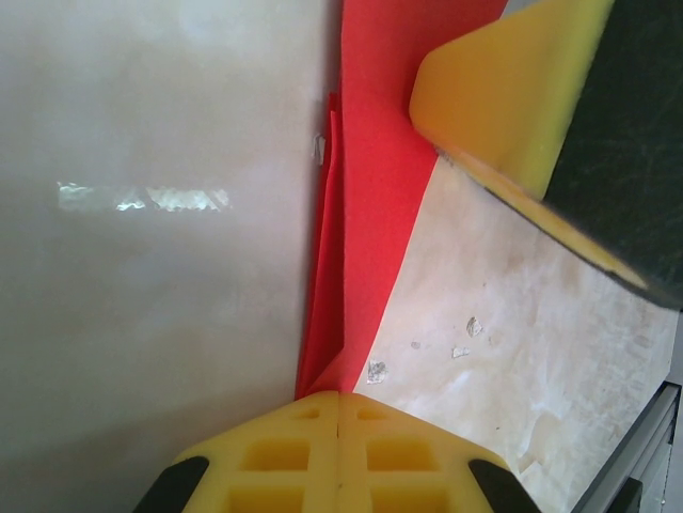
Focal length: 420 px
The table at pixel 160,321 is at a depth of 6.7 centimeters.
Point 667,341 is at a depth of 40.7 centimeters.
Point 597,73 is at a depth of 5.6 centimeters.
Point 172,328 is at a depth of 6.9 centimeters.
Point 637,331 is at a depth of 30.7 centimeters.
